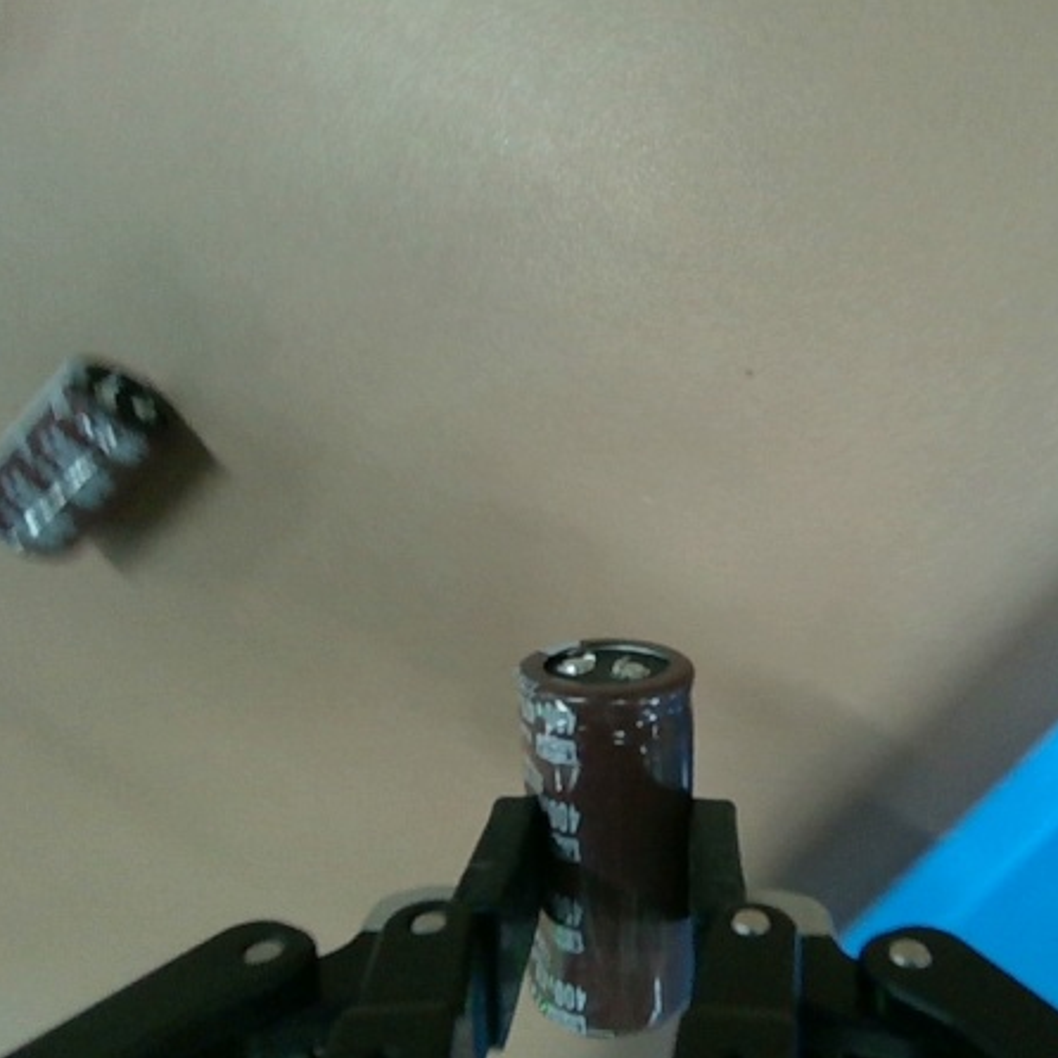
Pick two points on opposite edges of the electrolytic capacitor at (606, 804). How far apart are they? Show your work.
Physical size: about 6.6 cm
Opposite edges: (606, 641), (606, 1035)
Apparent size = 1035 - 641 = 394 px
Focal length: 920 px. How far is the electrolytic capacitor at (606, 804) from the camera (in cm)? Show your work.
Depth = focal length * physical size / apparent size = 920 * 6.6 / 394 = 15.4 cm
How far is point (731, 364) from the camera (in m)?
0.221
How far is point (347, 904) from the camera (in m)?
0.259
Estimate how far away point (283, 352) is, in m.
0.241
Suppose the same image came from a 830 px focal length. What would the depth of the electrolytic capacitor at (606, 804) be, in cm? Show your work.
Depth = focal length * physical size / apparent size = 830 * 6.6 / 394 = 13.9 cm
